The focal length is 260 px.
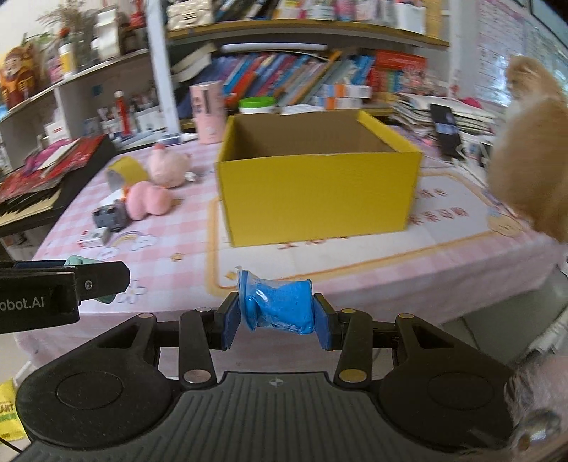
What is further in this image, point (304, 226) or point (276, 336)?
point (304, 226)

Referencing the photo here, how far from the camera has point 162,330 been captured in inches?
3.30

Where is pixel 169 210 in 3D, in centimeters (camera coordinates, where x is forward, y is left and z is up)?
(41.4, 17.2, 4.2)

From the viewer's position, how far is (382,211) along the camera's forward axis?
0.32 meters

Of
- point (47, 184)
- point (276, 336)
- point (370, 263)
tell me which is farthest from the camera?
point (47, 184)

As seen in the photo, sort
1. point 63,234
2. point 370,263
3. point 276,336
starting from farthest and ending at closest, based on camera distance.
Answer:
point 63,234
point 370,263
point 276,336

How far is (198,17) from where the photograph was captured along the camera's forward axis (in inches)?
19.70

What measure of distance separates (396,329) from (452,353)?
26 millimetres

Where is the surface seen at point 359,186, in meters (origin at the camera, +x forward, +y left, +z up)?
(0.289, -0.098, 0.057)

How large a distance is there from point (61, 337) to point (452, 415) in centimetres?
45.1

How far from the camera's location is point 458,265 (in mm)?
284

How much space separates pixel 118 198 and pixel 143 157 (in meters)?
0.28

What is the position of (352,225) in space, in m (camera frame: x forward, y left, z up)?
(0.326, -0.100, 0.014)

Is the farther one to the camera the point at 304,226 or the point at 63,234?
the point at 63,234

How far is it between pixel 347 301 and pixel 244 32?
0.76 meters

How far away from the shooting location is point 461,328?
91.4cm

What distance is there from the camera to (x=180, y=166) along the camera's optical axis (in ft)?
1.47

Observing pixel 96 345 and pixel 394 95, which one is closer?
pixel 96 345

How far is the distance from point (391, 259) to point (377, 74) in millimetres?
743

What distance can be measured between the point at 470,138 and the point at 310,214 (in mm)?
568

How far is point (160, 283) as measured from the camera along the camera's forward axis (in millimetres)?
293

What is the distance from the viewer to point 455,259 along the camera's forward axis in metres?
0.29

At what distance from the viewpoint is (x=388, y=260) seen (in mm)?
301
